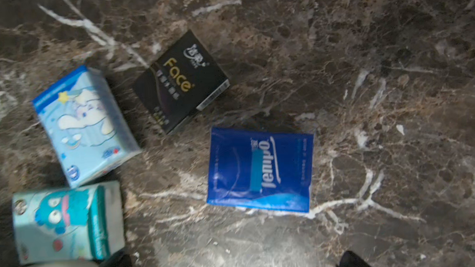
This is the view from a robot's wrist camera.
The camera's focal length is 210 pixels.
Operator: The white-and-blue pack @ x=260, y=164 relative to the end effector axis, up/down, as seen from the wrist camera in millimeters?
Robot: 6 mm up
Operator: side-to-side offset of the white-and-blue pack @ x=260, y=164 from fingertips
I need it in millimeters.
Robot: 20 mm to the right
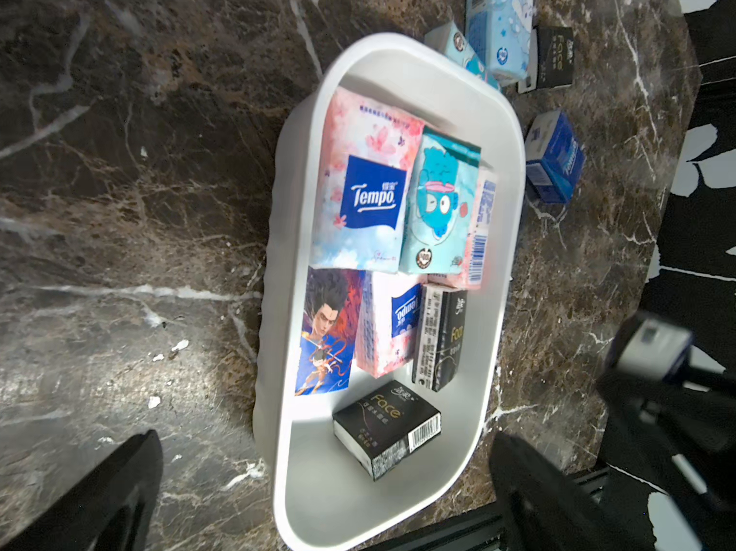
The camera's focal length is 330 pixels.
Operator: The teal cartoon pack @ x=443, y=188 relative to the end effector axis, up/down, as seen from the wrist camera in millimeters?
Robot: 45 mm up
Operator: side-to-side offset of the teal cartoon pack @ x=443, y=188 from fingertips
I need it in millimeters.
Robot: 58 mm to the right
